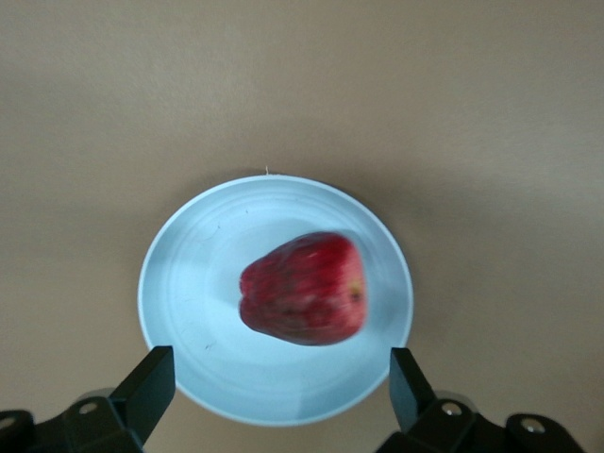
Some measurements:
Question: How far is the light blue plate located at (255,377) displaced sideways from the gripper fingers? Reply in plain English.
Answer: Laterally, the light blue plate lies away from the gripper tips by 3.0 cm left.

Question: How much reach is still needed along the approach axis to get level with the light blue plate? Reply in plain English.
Answer: Projected onto the approach axis, the distance from the fingertips to the light blue plate comes to 12.6 cm.

